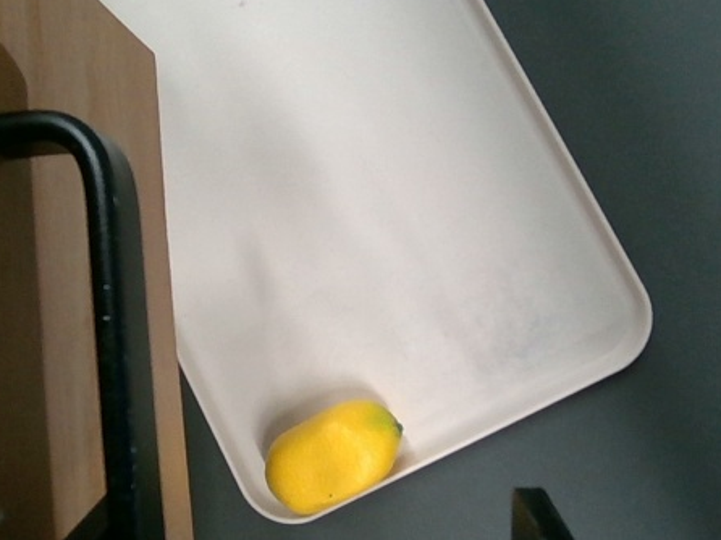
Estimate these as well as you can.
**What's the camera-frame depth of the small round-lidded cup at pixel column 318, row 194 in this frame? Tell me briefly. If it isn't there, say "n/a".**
n/a

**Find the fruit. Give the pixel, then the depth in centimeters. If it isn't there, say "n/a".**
column 333, row 456, 33.9 centimetres

